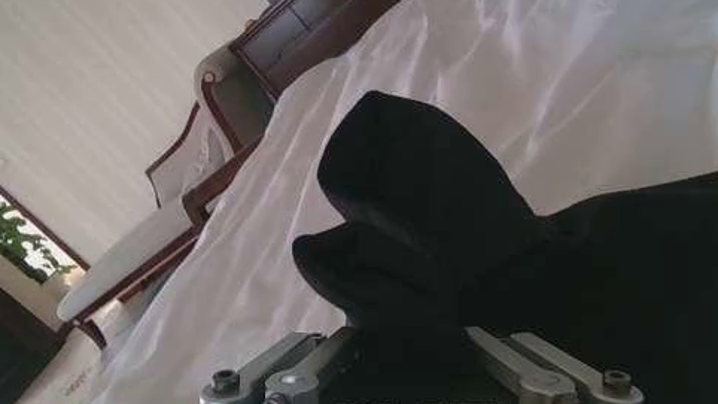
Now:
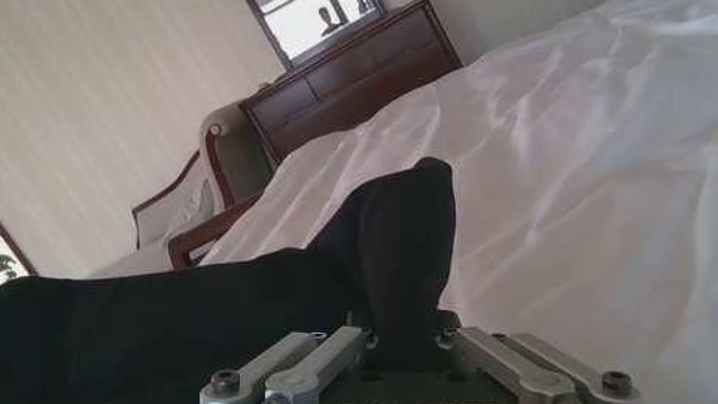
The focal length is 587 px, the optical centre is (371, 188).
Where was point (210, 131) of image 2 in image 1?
[205, 80]
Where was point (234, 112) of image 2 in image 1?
[225, 56]
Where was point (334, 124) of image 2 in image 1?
[326, 51]
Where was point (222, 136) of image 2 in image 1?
[218, 82]
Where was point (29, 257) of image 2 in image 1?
[56, 232]
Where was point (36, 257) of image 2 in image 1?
[63, 231]
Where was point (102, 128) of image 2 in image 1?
[98, 95]
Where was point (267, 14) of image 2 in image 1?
out of view
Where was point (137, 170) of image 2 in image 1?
[142, 131]
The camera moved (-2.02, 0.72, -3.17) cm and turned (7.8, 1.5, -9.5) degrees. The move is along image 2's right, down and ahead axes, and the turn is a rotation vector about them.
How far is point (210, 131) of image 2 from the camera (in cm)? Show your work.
In image 1: (205, 80)
Lens distortion: small
With the camera's turn undone = (205, 80) rotated by (-7.8, -1.5, 9.5) degrees = (205, 134)
Disparity in x = 205 − 210 = -5 px, too small to triangulate
Depth ≈ 299.0 cm
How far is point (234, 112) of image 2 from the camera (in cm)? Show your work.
In image 1: (225, 56)
Lens distortion: small
With the camera's turn undone = (225, 56) rotated by (-7.8, -1.5, 9.5) degrees = (229, 114)
Disparity in x = 229 − 234 = -5 px, too small to triangulate
Depth ≈ 315.8 cm
